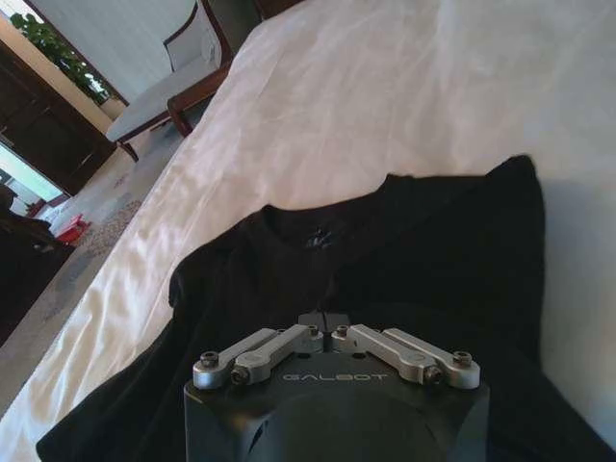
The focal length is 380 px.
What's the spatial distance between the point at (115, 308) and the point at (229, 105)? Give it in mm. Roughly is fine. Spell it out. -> five hundred sixty-six millimetres
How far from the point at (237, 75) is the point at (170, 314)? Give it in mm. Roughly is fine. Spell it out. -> eight hundred forty-three millimetres
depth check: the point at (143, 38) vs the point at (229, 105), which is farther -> the point at (143, 38)
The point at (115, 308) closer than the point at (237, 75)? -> yes
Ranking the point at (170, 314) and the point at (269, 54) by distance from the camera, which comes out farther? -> the point at (269, 54)
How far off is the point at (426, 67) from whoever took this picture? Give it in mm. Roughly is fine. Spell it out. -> five hundred twenty millimetres
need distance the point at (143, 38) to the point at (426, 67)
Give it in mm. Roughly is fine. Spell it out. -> three thousand seven hundred ninety-one millimetres
